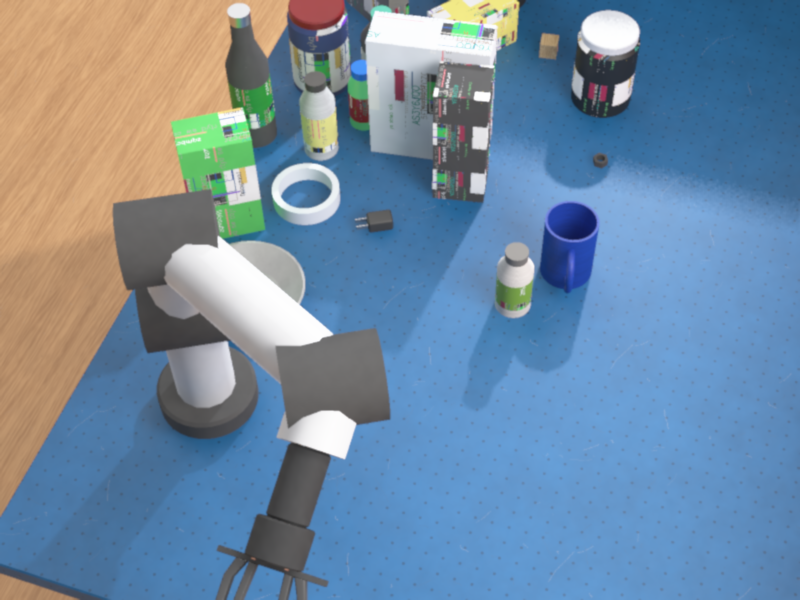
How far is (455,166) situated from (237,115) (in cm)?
30.5

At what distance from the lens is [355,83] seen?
1836 mm

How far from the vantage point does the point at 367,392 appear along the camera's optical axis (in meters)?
1.254

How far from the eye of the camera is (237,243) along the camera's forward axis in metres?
1.742

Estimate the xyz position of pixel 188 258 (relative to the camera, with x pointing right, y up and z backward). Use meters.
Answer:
(-0.216, 0.042, -1.315)

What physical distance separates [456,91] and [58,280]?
1359 mm

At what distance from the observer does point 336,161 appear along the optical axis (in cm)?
186.3

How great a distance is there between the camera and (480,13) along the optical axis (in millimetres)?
1936

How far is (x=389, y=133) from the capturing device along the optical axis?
6.025ft

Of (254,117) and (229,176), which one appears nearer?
(229,176)

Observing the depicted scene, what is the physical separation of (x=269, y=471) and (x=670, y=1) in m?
1.036

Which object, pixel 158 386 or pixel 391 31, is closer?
pixel 158 386

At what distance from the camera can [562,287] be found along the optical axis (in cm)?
171.4

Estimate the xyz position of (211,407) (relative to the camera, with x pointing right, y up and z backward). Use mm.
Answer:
(-230, -131, -1572)

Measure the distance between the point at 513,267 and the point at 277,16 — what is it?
1.807 meters

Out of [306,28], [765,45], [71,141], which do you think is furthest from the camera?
[71,141]

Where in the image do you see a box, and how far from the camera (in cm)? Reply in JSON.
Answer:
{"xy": [414, 75], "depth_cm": 173.8}

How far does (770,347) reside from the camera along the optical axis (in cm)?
165.4
